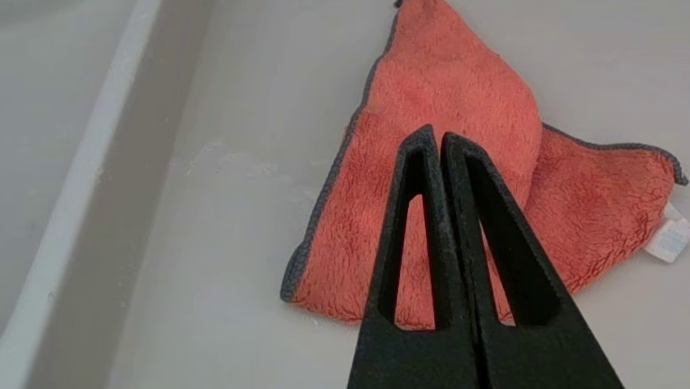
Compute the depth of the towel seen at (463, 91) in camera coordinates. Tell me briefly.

Around 293 mm.

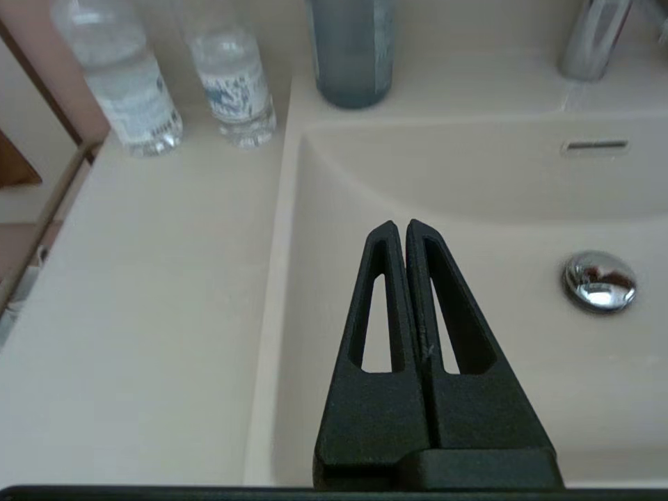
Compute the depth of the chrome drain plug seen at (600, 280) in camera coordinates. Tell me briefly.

Around 432 mm.

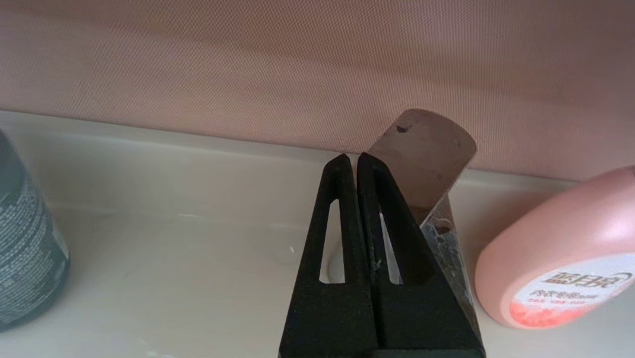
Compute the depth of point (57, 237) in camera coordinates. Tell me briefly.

Around 245 mm.

